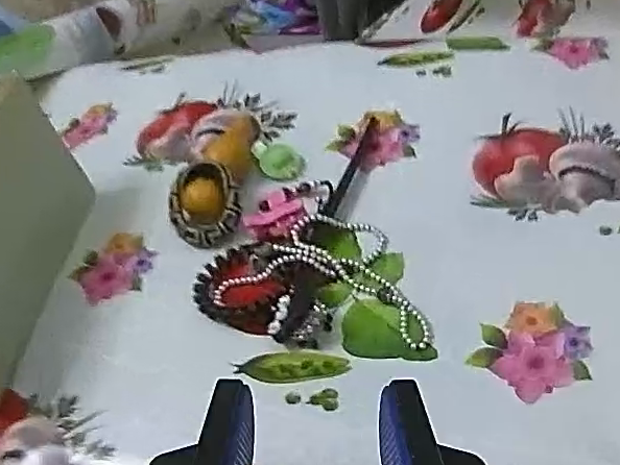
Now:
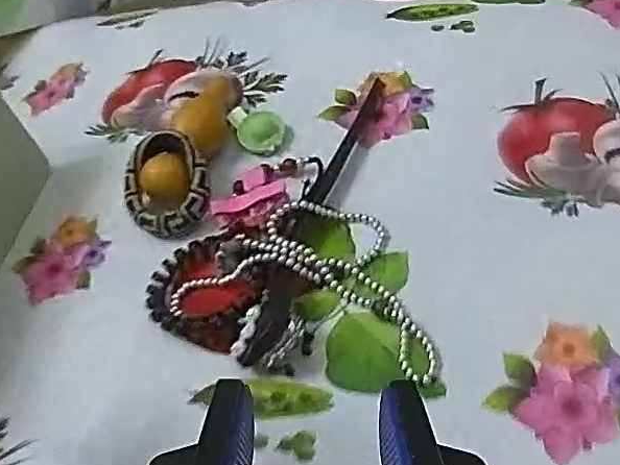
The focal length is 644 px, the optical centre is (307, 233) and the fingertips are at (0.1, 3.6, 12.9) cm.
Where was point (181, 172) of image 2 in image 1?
[217, 194]
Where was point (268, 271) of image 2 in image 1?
[294, 269]
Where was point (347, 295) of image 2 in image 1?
[356, 286]
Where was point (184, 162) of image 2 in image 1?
[219, 185]
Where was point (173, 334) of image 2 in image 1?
[218, 321]
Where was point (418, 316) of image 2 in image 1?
[413, 300]
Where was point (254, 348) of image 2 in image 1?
[286, 327]
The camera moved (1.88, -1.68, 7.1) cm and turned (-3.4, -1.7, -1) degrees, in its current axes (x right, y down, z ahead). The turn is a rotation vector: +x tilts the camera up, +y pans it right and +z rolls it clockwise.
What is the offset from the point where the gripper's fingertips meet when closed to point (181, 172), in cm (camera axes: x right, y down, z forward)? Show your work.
Match in image 1: (217, 194)
Lens distortion: small
With the camera's turn undone = (217, 194) rotated by (3.4, 1.7, 1) degrees = (237, 154)
Shift in x = 237 − 181 = 56 px
Pixels from centre = 237 − 307 = -70 px
Depth = (focal length × move right − pixels from centre × move ahead) / shift = (644 × 1.88 − (-70) × 7.1) / 56 = (1210.72 − (-497)) / 56 = 1707.72 / 56 = 30.5 cm
Right of the camera ≈ -6.1 cm
Down from the camera ≈ -3.0 cm
From the fingertips = (right, down, depth) − fingertips = (-6.1, -3.0, 30.5) − (0.1, 3.6, 12.9) = (-6.2, -6.6, 17.6) cm
Between the fingers? no
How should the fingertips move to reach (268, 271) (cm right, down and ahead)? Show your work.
Match in image 1: (294, 269)
Lens distortion: small
With the camera's turn undone = (294, 269) rotated by (3.4, 1.7, 1) degrees = (313, 231)
Shift in x = 313 − 268 = 45 px
Pixels from centre = 313 − 307 = 6 px
Depth = (focal length × move right − pixels from centre × move ahead) / shift = (644 × 1.88 − 6 × 7.1) / 45 = (1210.72 − 42.6) / 45 = 1168.12 / 45 = 26.0 cm
Right of the camera = (x − centre x) × depth / focal length = (268 − 307) × 26.0 / 644 = -1.6 cm
Down from the camera = (y − centre y) × depth / focal length = (271 − 233) × 26.0 / 644 = 1.5 cm
From the fingertips = (right, down, depth) − fingertips = (-1.6, 1.5, 26.0) − (0.1, 3.6, 12.9) = (-1.7, -2.1, 13.1) cm
Between the fingers? no
